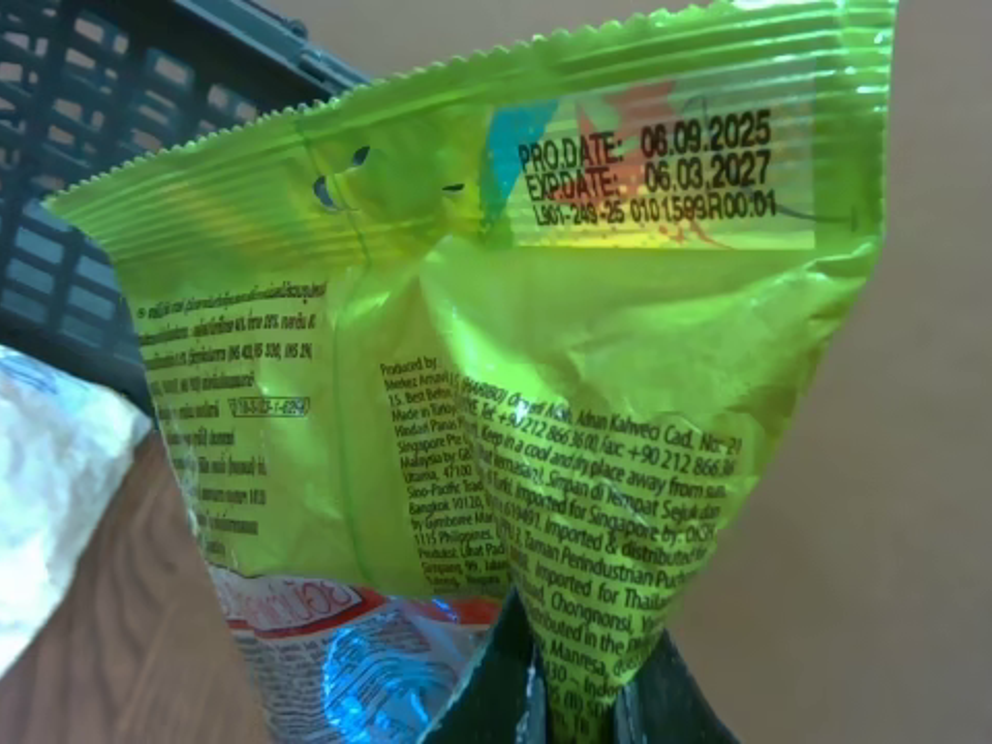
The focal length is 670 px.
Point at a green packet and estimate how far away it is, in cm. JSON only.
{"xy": [494, 277], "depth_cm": 8.7}
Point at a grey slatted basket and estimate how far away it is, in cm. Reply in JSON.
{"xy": [73, 83], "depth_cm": 37.3}
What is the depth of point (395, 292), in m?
0.098
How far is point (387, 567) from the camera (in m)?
0.111
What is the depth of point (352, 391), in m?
0.107
